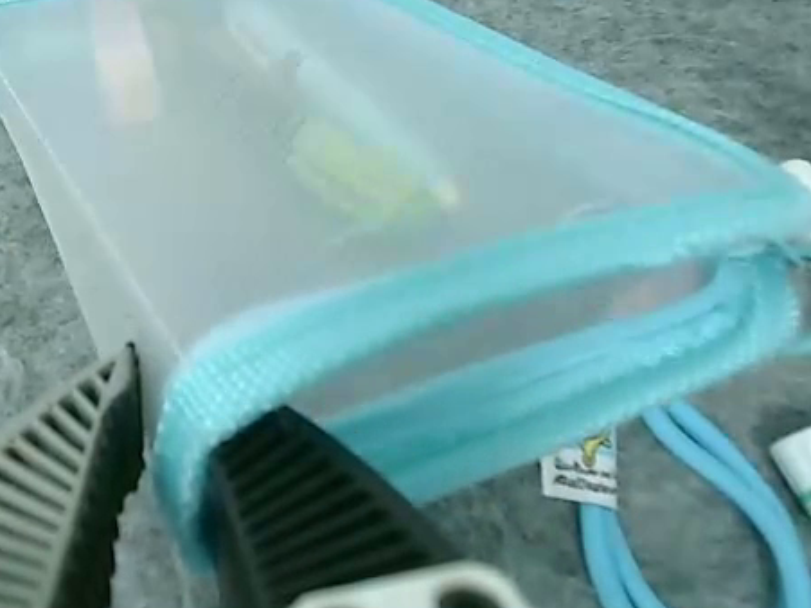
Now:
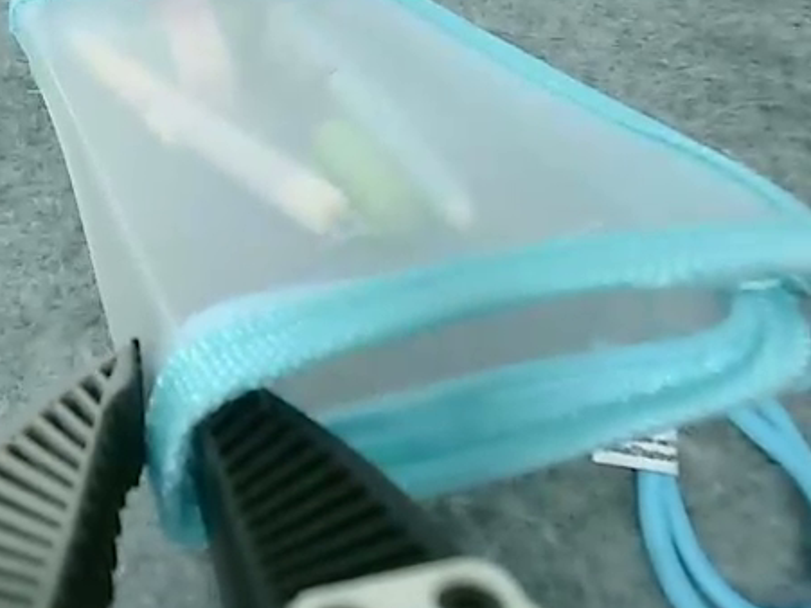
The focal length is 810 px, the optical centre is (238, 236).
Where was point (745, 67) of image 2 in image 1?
[640, 3]
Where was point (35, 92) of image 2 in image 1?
out of view
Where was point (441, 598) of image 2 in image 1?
on the gripper
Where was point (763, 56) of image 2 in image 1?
out of view
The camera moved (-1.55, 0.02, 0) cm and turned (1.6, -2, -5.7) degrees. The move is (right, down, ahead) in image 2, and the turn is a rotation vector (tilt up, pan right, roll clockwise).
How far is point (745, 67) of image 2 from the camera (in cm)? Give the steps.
Match in image 1: (640, 3)
Lens distortion: small
Without the rotation = (640, 3) rotated by (-1.6, 2, 5.7) degrees = (693, 66)
Parallax in x = 693 - 745 = -52 px
Pixels from centre = 693 - 238 = 455 px
Depth = (focal length * move right - pixels from centre * move ahead) / parallax = (810 * (-1.55) - 455 * 0) / (-52) = (-1255.5 - 0) / (-52) = -1255.5 / (-52) = 24.1 cm
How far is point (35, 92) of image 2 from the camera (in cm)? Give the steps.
Match in image 1: out of view, so can't triangulate
Estimated depth ≈ 24.4 cm
